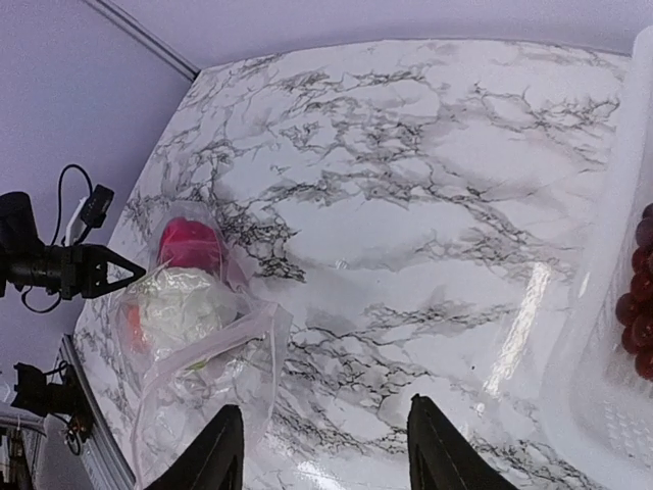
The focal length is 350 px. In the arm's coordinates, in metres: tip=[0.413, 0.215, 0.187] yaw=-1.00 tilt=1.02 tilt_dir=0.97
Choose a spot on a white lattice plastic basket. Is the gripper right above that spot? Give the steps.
White lattice plastic basket: at (597, 403)
Where the gripper would land: (450, 400)
Gap right in the picture ≈ 0.108 m
Gap up in the picture ≈ -0.022 m
Picture right, in the arm's axes = (cos(yaw), sin(yaw)) = (cos(-1.00), sin(-1.00)) = (0.540, -0.841)
Picture up, in the arm's axes = (-sin(yaw), cos(yaw)) = (0.841, 0.540)
Move = gap right × picture right + gap up × picture up = 0.108 × (0.540, -0.841) + (-0.022) × (0.841, 0.540) = (0.040, -0.103) m
Goal = tip + move = (0.413, 0.215) + (0.040, -0.103) = (0.453, 0.112) m
Distance to move = √(0.040² + (-0.103)²) = 0.110 m
Lined up (within 0.02 m)? 0.110 ≥ 0.02, so no
